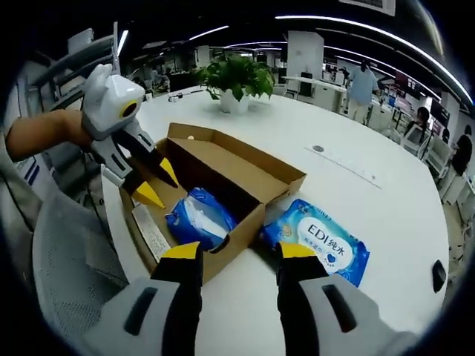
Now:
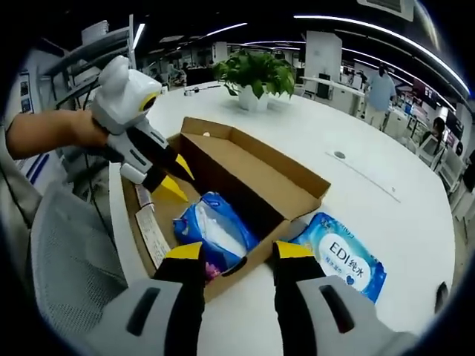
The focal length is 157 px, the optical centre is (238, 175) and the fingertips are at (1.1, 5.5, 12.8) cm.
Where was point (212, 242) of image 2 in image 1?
[200, 229]
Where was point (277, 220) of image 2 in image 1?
[254, 205]
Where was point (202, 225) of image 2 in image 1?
[191, 216]
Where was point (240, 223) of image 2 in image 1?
[223, 211]
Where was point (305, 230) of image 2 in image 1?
[283, 215]
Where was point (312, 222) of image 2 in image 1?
[290, 208]
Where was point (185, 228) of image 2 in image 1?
[176, 220]
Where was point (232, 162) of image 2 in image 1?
[216, 161]
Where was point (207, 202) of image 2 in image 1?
[194, 197]
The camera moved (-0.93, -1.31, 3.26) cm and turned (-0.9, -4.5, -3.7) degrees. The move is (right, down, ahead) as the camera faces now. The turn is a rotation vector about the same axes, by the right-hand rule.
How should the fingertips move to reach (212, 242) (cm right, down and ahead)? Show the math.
In image 1: (200, 229)
Lens distortion: too large to triangulate
Depth ≈ 17.1 cm
Right of the camera ≈ -3.1 cm
Down from the camera ≈ 8.0 cm
Offset = (right, down, depth) − fingertips = (-3.1, 8.0, 17.1) − (1.1, 5.5, 12.8) = (-4.2, 2.5, 4.3) cm
Would the fingertips close on that exact spot? no
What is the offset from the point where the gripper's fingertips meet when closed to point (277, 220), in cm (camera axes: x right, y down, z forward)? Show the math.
In image 1: (254, 205)
Lens distortion: too large to triangulate
Depth ≈ 17.1 cm
Right of the camera ≈ 4.5 cm
Down from the camera ≈ 5.3 cm
Offset = (right, down, depth) − fingertips = (4.5, 5.3, 17.1) − (1.1, 5.5, 12.8) = (3.4, -0.2, 4.3) cm
Would the fingertips close on that exact spot? no
